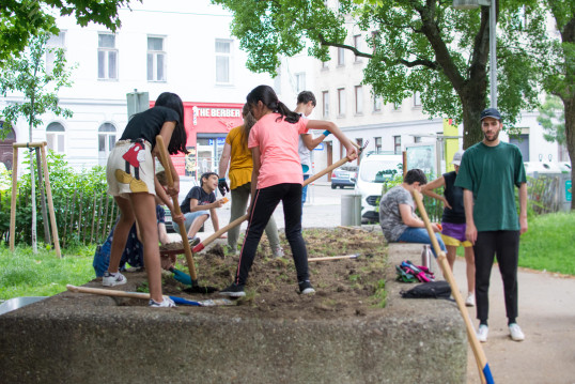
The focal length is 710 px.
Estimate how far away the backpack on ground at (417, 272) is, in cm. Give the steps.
Edges: (396, 272), (432, 273)
True span ≈ 27.4 cm
Span in the image = √((432 - 396)² + (273 - 272)²) = 36 px
Depth = focal length · true span / span in the image = 710 · 27.4 / 36 = 540.4 cm
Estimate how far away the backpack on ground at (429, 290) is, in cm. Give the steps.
Edges: (400, 291), (451, 291)
True span ≈ 32.3 cm
Span in the image = 451 - 400 = 51 px
Depth = focal length · true span / span in the image = 710 · 32.3 / 51 = 449.7 cm
